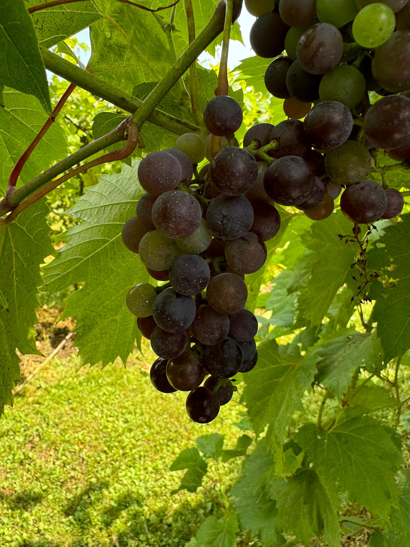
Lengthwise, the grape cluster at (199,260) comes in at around 0.11m.
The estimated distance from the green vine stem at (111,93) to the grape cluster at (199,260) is 0.08m.
